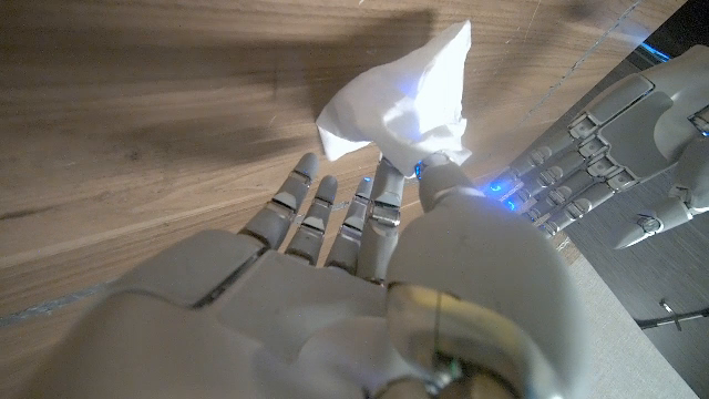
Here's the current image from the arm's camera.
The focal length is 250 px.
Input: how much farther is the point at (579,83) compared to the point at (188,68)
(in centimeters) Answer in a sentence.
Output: With the point at (188,68) set to zero depth, the point at (579,83) sits at 40.6 centimeters.
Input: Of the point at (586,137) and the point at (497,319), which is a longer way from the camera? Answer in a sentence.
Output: Between the point at (586,137) and the point at (497,319), the more distant from the lens is the point at (586,137).
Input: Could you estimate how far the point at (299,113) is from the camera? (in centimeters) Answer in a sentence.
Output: As far as I can tell, the point at (299,113) is 20.4 centimeters from the camera.
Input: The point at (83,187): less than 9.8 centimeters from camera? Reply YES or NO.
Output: NO
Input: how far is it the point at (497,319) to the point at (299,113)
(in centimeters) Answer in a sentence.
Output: The Euclidean distance from the point at (497,319) to the point at (299,113) measures 19.8 centimeters.
